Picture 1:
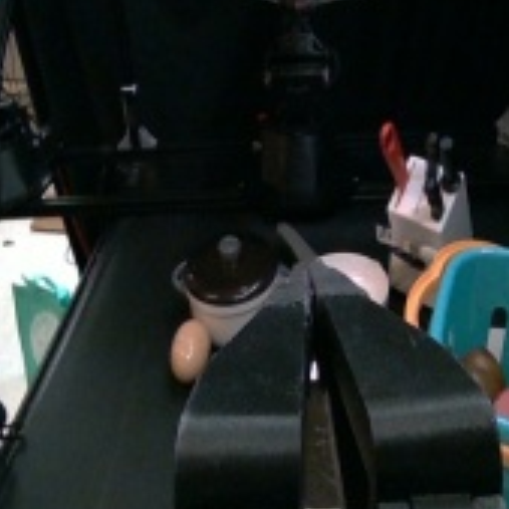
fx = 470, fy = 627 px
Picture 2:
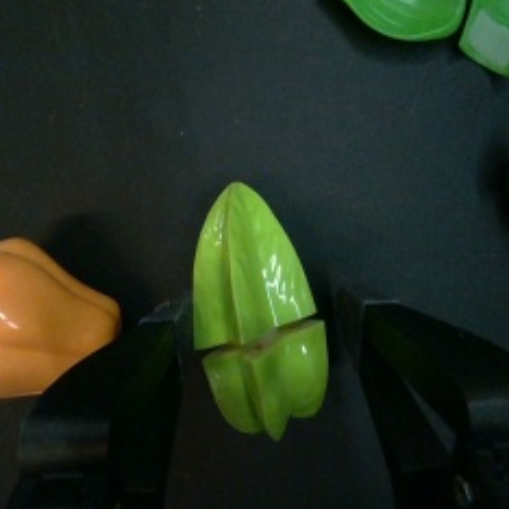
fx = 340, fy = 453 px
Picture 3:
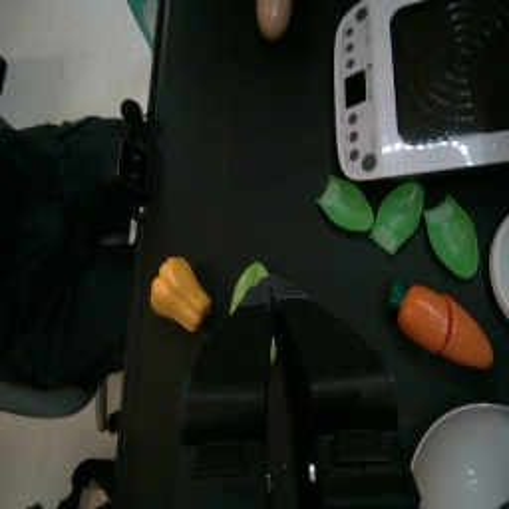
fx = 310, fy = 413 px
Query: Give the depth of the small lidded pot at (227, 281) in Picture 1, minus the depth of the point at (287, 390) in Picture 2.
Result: 17 in
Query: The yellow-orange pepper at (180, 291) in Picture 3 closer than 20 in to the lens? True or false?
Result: true
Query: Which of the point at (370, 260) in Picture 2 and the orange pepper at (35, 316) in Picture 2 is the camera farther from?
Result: the point at (370, 260) in Picture 2
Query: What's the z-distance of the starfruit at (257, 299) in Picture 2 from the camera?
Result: roughly 5 in
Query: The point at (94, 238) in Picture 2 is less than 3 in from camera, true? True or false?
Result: false
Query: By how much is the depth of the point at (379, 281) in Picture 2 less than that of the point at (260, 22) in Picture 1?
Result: 26 in
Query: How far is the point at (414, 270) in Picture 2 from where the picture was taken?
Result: roughly 6 in
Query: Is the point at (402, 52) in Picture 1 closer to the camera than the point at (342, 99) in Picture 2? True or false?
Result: false
